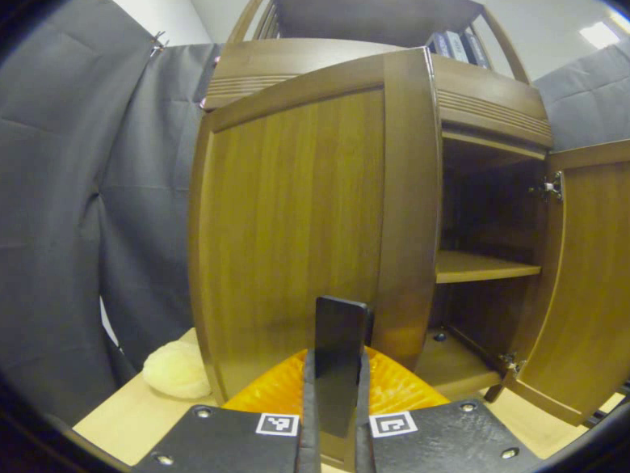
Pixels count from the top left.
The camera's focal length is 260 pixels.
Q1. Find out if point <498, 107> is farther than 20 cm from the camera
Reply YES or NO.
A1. YES

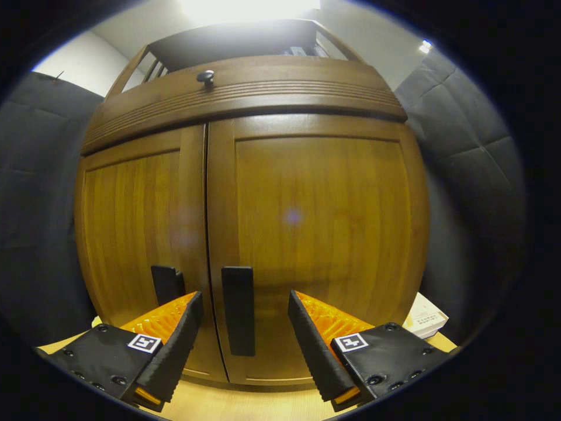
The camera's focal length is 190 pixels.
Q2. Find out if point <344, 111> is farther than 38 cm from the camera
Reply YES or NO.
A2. NO

